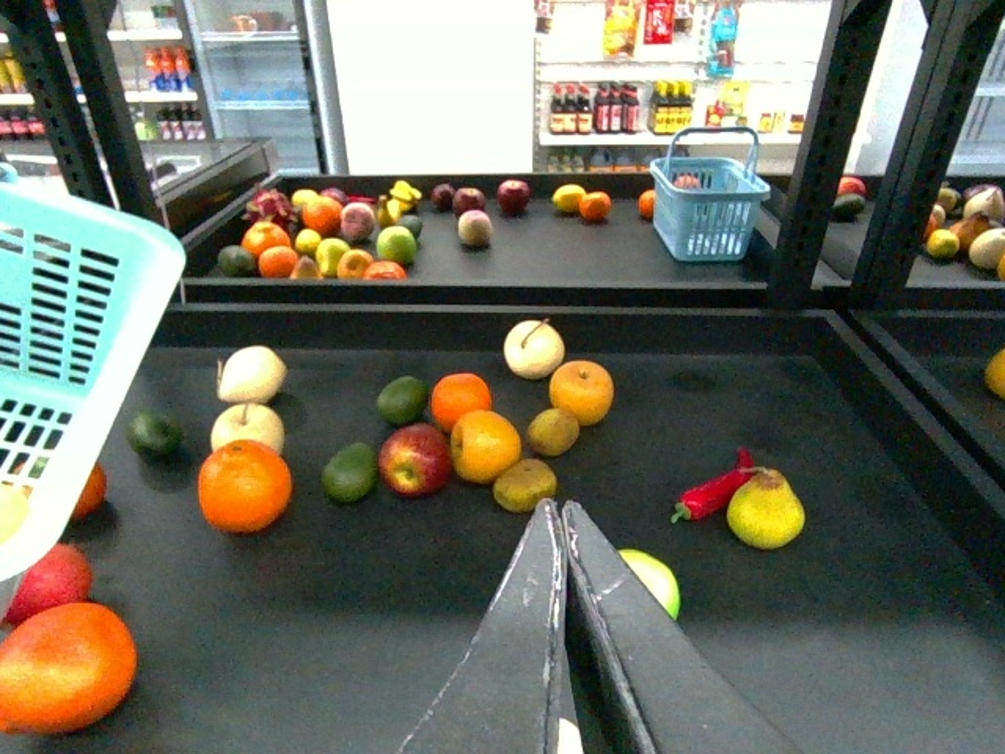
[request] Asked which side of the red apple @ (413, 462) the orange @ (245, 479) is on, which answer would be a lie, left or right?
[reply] Right
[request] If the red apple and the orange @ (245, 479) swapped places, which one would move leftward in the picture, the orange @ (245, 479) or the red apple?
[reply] The red apple
